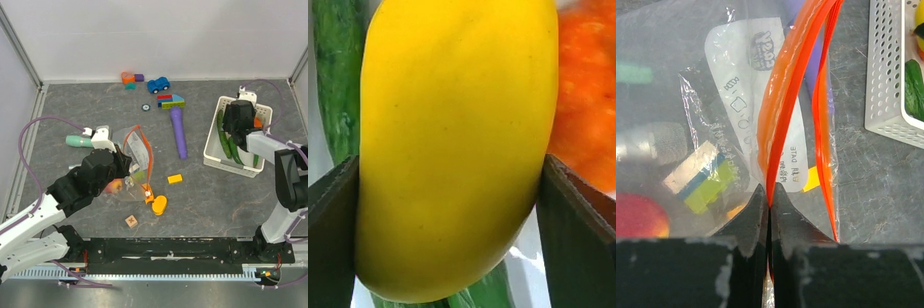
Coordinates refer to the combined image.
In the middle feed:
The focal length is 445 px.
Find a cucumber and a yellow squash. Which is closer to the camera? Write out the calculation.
Cucumber: at (340, 19), depth ≈ 19.0 cm
Yellow squash: at (458, 70), depth ≈ 11.5 cm
Comparison: 11.5 < 19.0
Answer: yellow squash
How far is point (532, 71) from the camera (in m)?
0.121
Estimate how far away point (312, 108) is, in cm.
20.9
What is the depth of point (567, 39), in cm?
16.6
